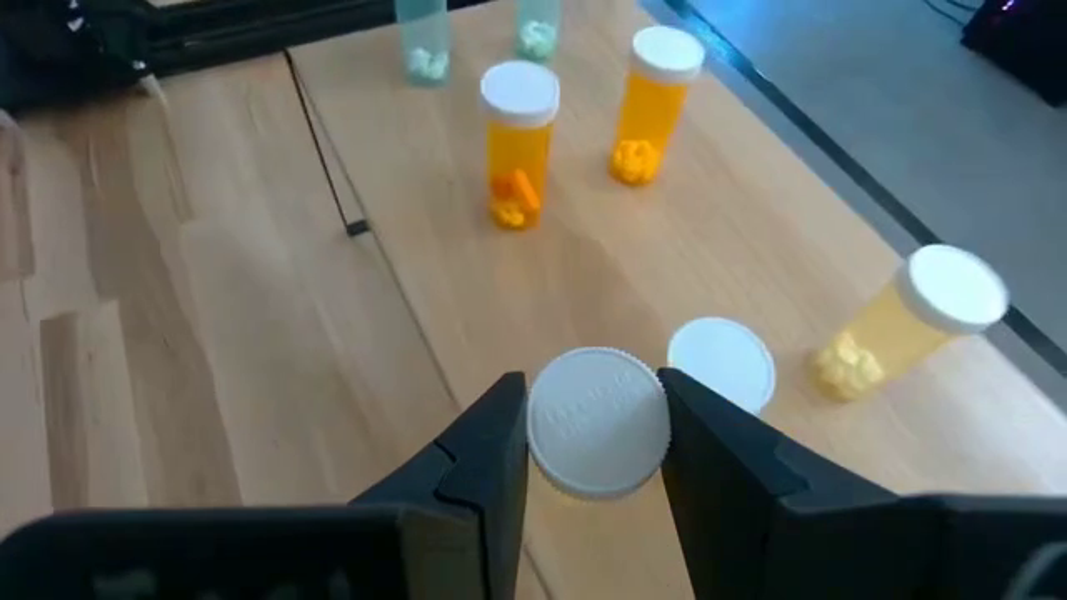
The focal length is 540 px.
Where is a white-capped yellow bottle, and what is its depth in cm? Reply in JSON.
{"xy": [942, 300], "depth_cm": 14.4}
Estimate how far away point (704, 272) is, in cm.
22.2
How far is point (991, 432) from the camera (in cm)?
19.6
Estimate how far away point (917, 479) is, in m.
0.182
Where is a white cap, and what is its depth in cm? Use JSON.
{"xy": [597, 419], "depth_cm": 9.3}
